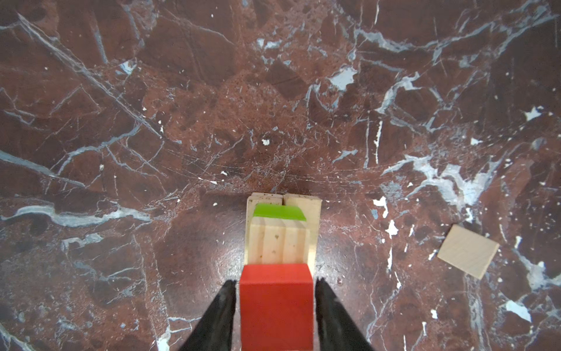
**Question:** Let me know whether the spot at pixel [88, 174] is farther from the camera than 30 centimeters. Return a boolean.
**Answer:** false

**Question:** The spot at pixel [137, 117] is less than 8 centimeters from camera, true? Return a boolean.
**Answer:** false

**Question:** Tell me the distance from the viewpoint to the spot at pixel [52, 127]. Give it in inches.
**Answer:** approximately 6.4 inches

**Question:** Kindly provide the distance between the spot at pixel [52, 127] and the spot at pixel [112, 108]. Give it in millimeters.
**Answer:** approximately 53 millimeters

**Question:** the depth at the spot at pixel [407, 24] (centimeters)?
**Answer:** approximately 15.6 centimeters

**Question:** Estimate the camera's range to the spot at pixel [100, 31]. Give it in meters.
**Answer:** approximately 0.157 meters

